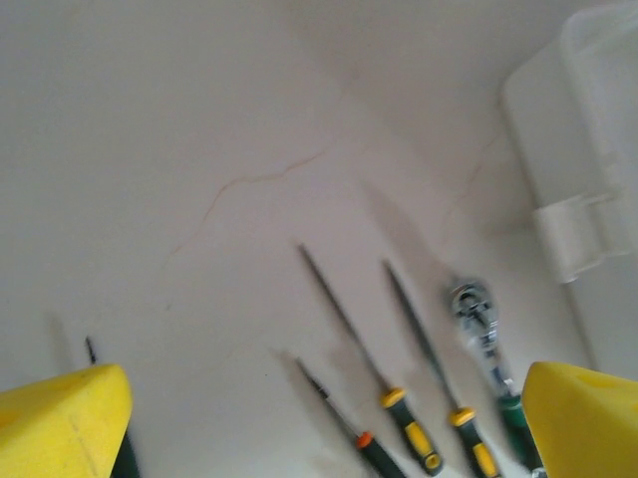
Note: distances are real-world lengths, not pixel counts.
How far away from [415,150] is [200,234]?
6.30 inches

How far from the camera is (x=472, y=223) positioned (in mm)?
287

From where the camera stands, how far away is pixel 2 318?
0.21 meters

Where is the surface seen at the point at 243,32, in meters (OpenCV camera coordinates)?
(-0.051, -0.138, 0.261)

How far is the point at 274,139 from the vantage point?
0.26 metres

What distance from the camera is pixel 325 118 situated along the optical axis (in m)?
0.27

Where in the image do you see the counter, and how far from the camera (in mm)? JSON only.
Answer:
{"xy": [199, 149], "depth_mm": 247}

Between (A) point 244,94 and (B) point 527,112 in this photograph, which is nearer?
(A) point 244,94

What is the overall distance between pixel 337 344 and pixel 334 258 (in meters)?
0.06

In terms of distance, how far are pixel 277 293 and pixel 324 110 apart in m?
0.13

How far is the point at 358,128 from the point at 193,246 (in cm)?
13.6

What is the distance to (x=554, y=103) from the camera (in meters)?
0.26

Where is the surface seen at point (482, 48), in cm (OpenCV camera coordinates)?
(12.9, -15.0, 30.6)

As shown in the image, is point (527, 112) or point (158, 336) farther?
point (527, 112)

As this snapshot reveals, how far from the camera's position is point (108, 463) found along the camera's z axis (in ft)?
0.28

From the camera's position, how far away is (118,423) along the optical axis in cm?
9.0

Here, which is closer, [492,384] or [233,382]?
[233,382]

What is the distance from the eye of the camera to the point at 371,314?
262mm
